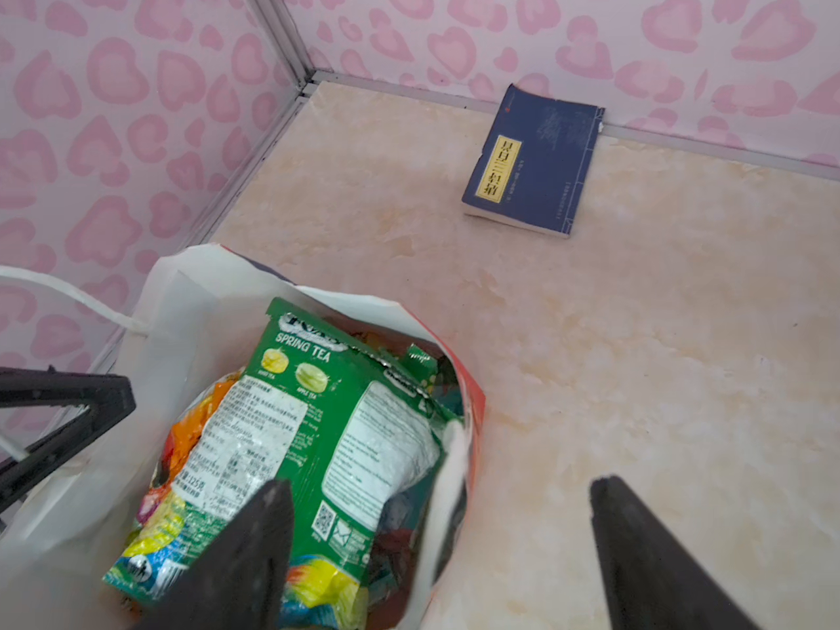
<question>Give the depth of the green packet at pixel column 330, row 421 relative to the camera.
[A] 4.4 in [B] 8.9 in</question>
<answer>B</answer>
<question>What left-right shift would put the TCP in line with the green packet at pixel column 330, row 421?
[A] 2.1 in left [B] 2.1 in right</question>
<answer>A</answer>
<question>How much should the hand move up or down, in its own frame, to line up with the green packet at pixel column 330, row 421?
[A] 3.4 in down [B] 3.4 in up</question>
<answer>A</answer>
